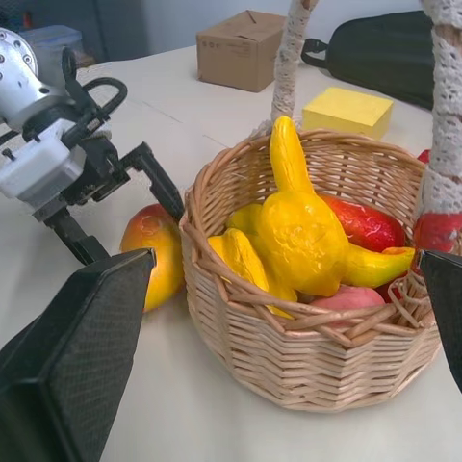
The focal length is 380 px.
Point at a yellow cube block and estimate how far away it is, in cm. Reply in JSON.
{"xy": [339, 110], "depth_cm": 53.0}
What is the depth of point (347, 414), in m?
0.241
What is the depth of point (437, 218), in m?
0.166
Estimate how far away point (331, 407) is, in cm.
23.6
